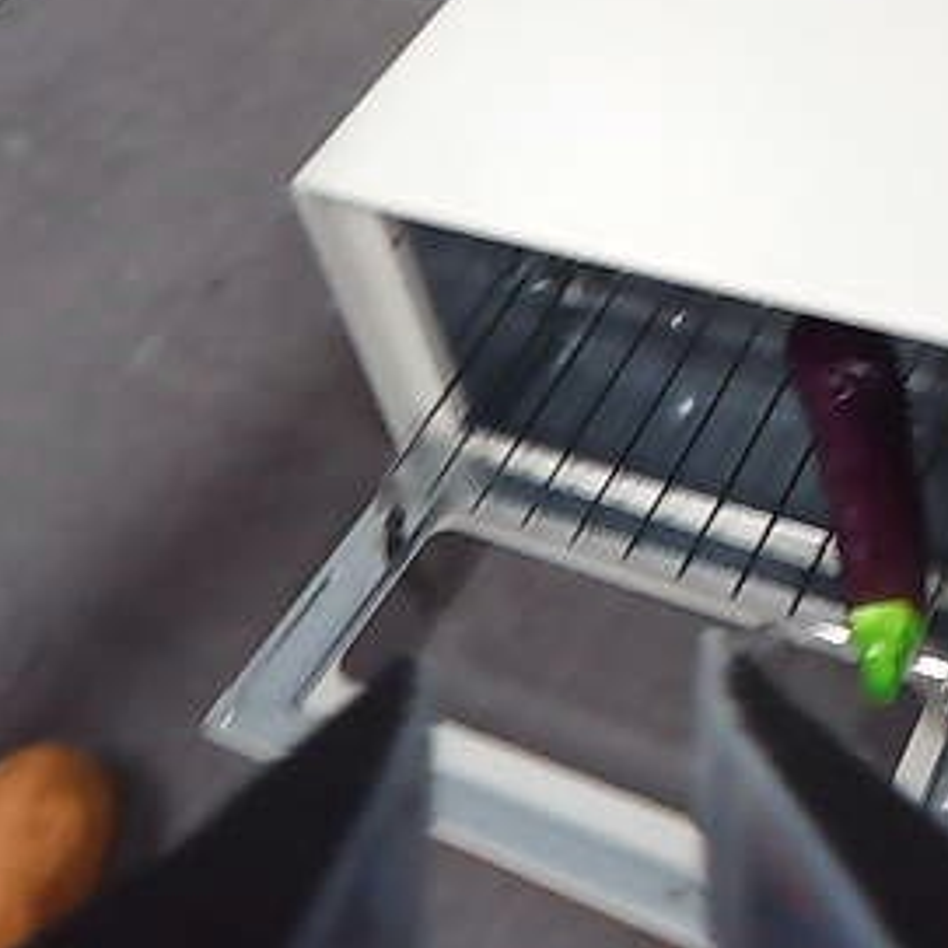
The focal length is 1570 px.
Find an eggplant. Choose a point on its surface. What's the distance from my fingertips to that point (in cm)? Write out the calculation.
Where the fingertips would meet: at (575, 690), depth: about 13.4 cm
Eggplant: at (848, 383), depth: about 57.9 cm
Forward = object depth - fingertip depth = 57.9 - 13.4 = 44.5 cm
Right of the fingertips: about 10.0 cm
Down from the fingertips: about -2.7 cm
Straight-line distance = sqrt(forward^2 + right^2 + down^2) = sqrt(44.5^2 + 10.0^2 + (-2.7)^2) = 45.7 cm
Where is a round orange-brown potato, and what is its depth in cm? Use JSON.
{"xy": [15, 855], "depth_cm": 59.2}
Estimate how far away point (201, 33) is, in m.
1.048
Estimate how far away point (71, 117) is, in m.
1.004
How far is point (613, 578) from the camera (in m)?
0.691
